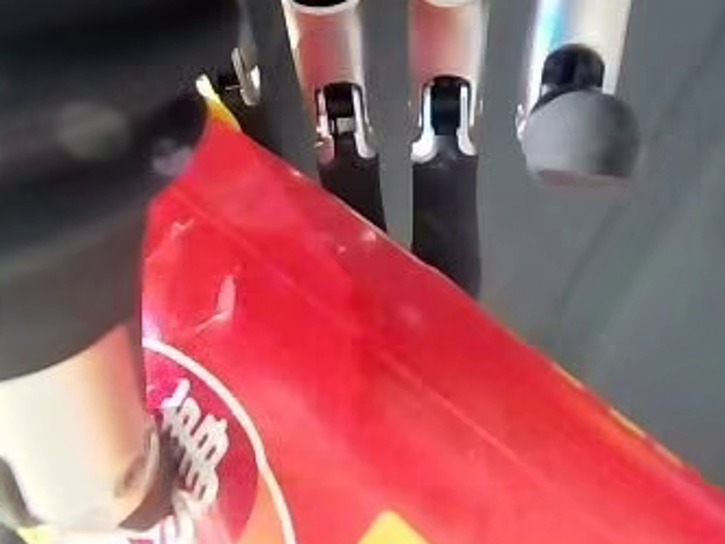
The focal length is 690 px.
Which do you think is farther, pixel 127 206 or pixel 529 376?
pixel 529 376

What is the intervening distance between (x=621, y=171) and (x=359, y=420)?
6.6cm

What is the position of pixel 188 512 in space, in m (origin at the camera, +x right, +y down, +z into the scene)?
(-0.027, 0.038, 0.115)

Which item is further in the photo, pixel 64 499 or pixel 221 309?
pixel 221 309

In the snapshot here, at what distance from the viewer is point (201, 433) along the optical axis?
0.114m

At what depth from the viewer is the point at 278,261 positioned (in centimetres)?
12.0

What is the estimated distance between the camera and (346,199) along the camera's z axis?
0.152 m

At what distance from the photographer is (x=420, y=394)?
11.2 cm

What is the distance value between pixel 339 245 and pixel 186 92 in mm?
60

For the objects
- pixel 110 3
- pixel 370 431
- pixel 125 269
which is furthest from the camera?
pixel 370 431

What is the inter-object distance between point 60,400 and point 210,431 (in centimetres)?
3.7

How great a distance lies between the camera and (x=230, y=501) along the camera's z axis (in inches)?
4.45

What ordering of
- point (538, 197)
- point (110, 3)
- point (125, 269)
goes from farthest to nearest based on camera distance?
point (538, 197)
point (125, 269)
point (110, 3)

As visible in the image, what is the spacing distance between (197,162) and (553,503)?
84mm

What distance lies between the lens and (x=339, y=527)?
0.109m

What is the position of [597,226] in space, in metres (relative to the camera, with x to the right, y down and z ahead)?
(0.160, -0.031, 0.465)

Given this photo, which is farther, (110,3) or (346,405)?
(346,405)

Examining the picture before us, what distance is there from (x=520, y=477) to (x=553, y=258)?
15.58 inches

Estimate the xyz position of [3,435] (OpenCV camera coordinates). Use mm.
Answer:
(-40, 18, 82)

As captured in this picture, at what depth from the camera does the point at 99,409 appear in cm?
8.6

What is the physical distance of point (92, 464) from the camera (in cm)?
9.1

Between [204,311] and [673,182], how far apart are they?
397mm

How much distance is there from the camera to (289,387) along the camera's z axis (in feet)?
0.371
